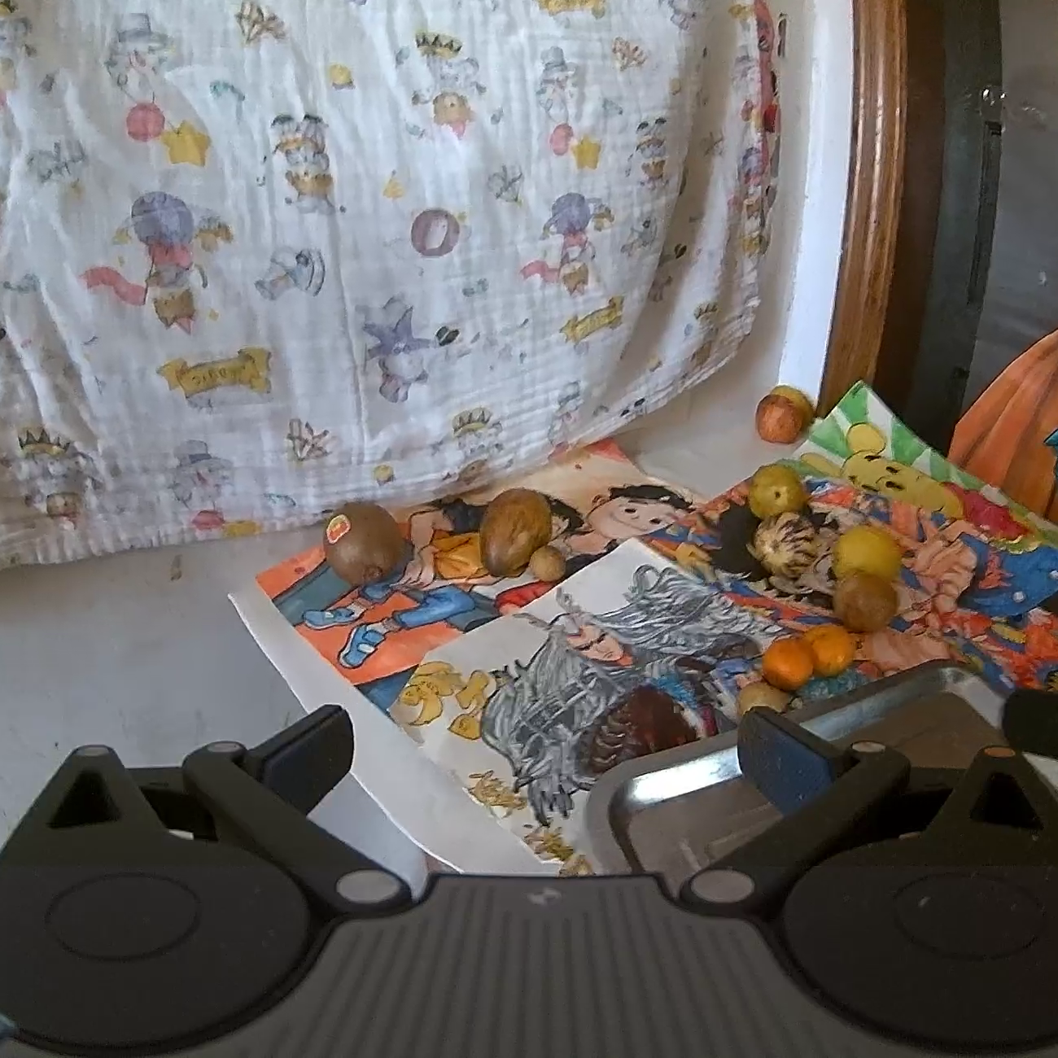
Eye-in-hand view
Input: Would swinging the camera right bring the kiwi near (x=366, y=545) closer to the middle of the image?
Output: no
Input: Reading the image from its left edge, does the kiwi come later than the yellow fruit near (x=867, y=548)?
Output: no
Input: If this image were mirrored top-to-bottom, would the yellow fruit near (x=867, y=548) then be to the left or right of the brown avocado-shaped fruit near (x=515, y=523)?
Output: right
